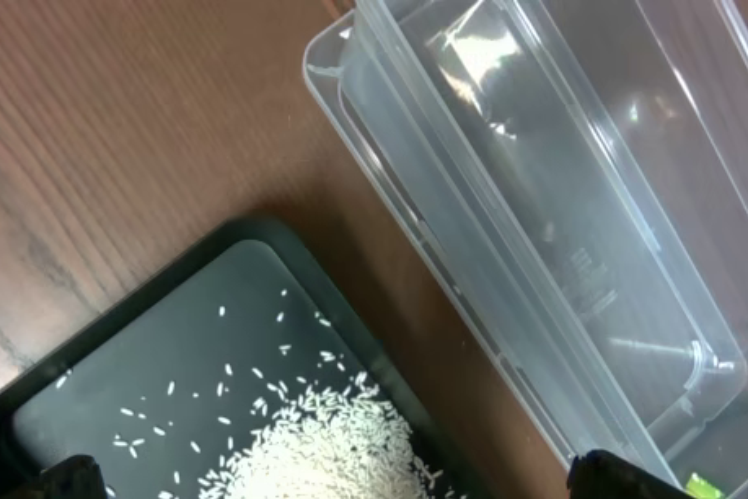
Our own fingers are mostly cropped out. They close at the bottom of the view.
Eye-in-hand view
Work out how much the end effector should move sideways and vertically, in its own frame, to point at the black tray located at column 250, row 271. 45 millimetres to the left and 42 millimetres down
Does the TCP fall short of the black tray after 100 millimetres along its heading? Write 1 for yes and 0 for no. 1
